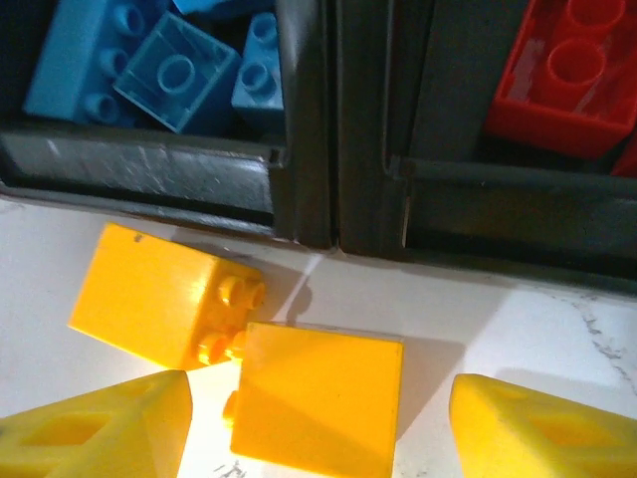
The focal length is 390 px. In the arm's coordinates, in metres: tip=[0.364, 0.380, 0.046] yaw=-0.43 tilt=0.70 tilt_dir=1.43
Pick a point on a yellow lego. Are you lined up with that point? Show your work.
Yellow lego: at (314, 398)
Where the gripper would land if lowered straight down: (320, 393)
Offset right in the picture ≈ 0.000 m
Offset up in the picture ≈ -0.001 m
Picture right, in the arm's axes = (cos(yaw), sin(yaw)) = (cos(-0.43), sin(-0.43)) = (0.909, -0.417)
Picture up, in the arm's axes = (-sin(yaw), cos(yaw)) = (0.417, 0.909)
Move = offset right × picture right + offset up × picture up = 0.000 × (0.909, -0.417) + (-0.001) × (0.417, 0.909) = (0.000, -0.001) m
Target = tip + move = (0.364, 0.380) + (0.000, -0.001) = (0.364, 0.379) m
Distance to move = √(0.000² + (-0.001)²) = 0.001 m
Lined up (within 0.02 m)? 0.001 < 0.02, so yes
